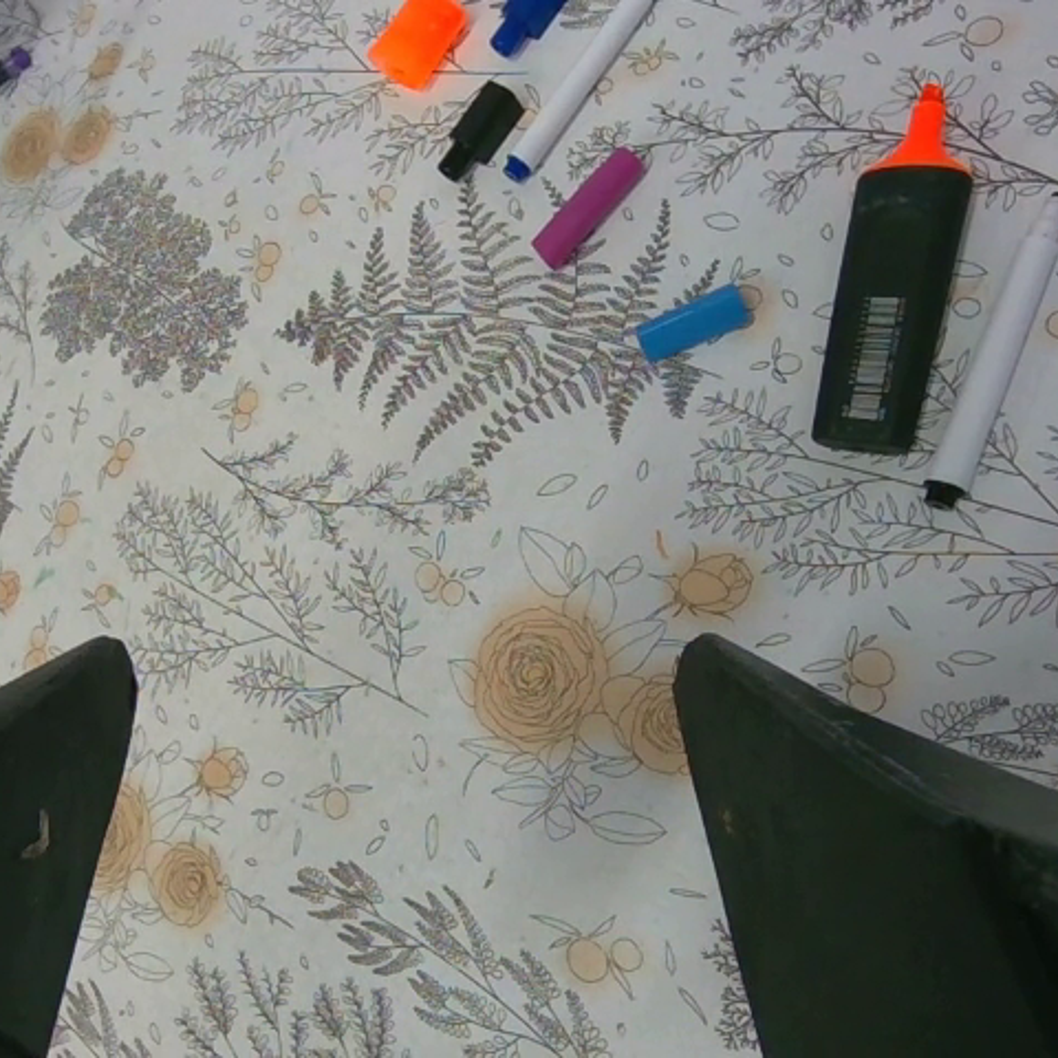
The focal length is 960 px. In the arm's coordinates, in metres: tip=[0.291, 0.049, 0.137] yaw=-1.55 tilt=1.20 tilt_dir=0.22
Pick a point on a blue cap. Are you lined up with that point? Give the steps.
Blue cap: at (699, 320)
Spot straight below the gripper: (634, 722)
Gap right in the image ≈ 0.029 m
Gap up in the image ≈ 0.110 m
Image right, in the arm's axes = (cos(yaw), sin(yaw)) = (cos(-1.55), sin(-1.55)) = (0.021, -1.000)
Image up, in the arm's axes = (-sin(yaw), cos(yaw)) = (1.000, 0.021)
Move = gap right × image right + gap up × image up = 0.029 × (0.021, -1.000) + 0.110 × (1.000, 0.021) = (0.111, -0.027) m
Target = tip + move = (0.291, 0.049) + (0.111, -0.027) = (0.402, 0.022) m
Distance to move = √(0.111² + (-0.027)²) = 0.114 m
Lined up (within 0.02 m)? 0.114 ≥ 0.02, so no
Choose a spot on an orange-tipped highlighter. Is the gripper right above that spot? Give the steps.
Orange-tipped highlighter: at (915, 186)
Spot straight below the gripper: (634, 722)
Gap right in the image ≈ 0.088 m
Gap up in the image ≈ 0.129 m
Image right, in the arm's axes = (cos(yaw), sin(yaw)) = (cos(-1.55), sin(-1.55)) = (0.021, -1.000)
Image up, in the arm's axes = (-sin(yaw), cos(yaw)) = (1.000, 0.021)
Move = gap right × image right + gap up × image up = 0.088 × (0.021, -1.000) + 0.129 × (1.000, 0.021) = (0.131, -0.085) m
Target = tip + move = (0.291, 0.049) + (0.131, -0.085) = (0.422, -0.036) m
Distance to move = √(0.131² + (-0.085)²) = 0.156 m
Lined up (within 0.02 m)? 0.156 ≥ 0.02, so no
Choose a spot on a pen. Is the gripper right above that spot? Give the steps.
Pen: at (1026, 287)
Spot straight below the gripper: (634, 722)
Gap right in the image ≈ 0.108 m
Gap up in the image ≈ 0.101 m
Image right, in the arm's axes = (cos(yaw), sin(yaw)) = (cos(-1.55), sin(-1.55)) = (0.021, -1.000)
Image up, in the arm's axes = (-sin(yaw), cos(yaw)) = (1.000, 0.021)
Move = gap right × image right + gap up × image up = 0.108 × (0.021, -1.000) + 0.101 × (1.000, 0.021) = (0.103, -0.106) m
Target = tip + move = (0.291, 0.049) + (0.103, -0.106) = (0.394, -0.057) m
Distance to move = √(0.103² + (-0.106)²) = 0.148 m
Lined up (within 0.02 m)? 0.148 ≥ 0.02, so no
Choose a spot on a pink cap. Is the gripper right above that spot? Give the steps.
Pink cap: at (616, 177)
Spot straight below the gripper: (634, 722)
Gap right in the image ≈ 0.009 m
Gap up in the image ≈ 0.165 m
Image right, in the arm's axes = (cos(yaw), sin(yaw)) = (cos(-1.55), sin(-1.55)) = (0.021, -1.000)
Image up, in the arm's axes = (-sin(yaw), cos(yaw)) = (1.000, 0.021)
Move = gap right × image right + gap up × image up = 0.009 × (0.021, -1.000) + 0.165 × (1.000, 0.021) = (0.165, -0.006) m
Target = tip + move = (0.291, 0.049) + (0.165, -0.006) = (0.456, 0.043) m
Distance to move = √(0.165² + (-0.006)²) = 0.165 m
Lined up (within 0.02 m)? 0.165 ≥ 0.02, so no
